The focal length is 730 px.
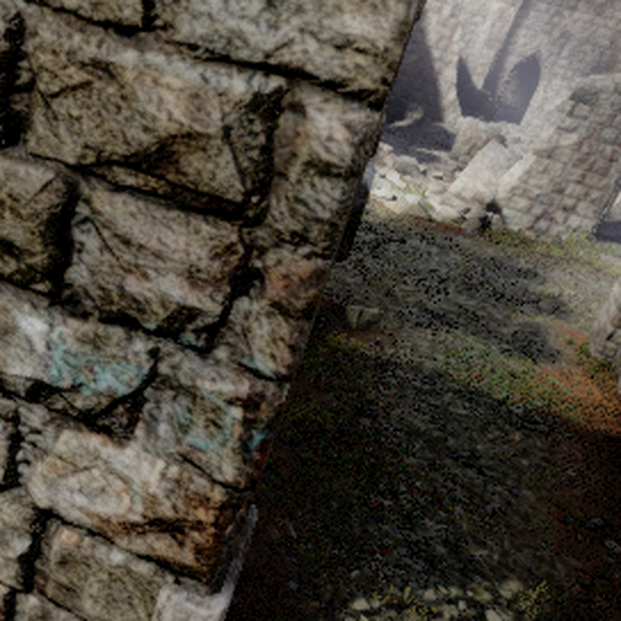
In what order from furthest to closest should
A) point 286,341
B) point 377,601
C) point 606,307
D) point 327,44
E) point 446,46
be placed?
point 446,46, point 606,307, point 377,601, point 286,341, point 327,44

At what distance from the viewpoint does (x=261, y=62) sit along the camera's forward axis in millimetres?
1438

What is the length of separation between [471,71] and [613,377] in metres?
30.3

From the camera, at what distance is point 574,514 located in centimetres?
1188

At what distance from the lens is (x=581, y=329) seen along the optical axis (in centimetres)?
1952

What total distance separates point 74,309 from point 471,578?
899 cm

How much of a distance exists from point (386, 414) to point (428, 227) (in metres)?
12.5

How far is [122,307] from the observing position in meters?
1.69

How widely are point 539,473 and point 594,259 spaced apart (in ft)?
48.5

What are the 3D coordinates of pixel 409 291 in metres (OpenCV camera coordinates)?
(2.17, -0.49, 18.42)

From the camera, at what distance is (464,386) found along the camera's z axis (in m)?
14.6

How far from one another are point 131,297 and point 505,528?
10.2m

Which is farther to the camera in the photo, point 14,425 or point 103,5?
point 14,425

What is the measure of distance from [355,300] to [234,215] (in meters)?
15.4

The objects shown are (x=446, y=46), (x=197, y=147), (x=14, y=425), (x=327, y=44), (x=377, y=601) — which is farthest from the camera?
(x=446, y=46)

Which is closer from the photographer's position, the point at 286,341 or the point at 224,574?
the point at 286,341

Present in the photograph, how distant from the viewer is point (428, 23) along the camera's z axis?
3387 centimetres

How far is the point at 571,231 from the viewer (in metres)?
26.3

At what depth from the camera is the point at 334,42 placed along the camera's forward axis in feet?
4.62

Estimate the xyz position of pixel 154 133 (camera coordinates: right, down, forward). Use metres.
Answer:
(-0.34, -0.38, 1.52)

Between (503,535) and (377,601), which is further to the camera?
(503,535)

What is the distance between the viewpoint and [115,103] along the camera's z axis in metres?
1.50

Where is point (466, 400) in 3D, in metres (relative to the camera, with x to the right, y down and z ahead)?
(2.62, 1.59, 14.13)
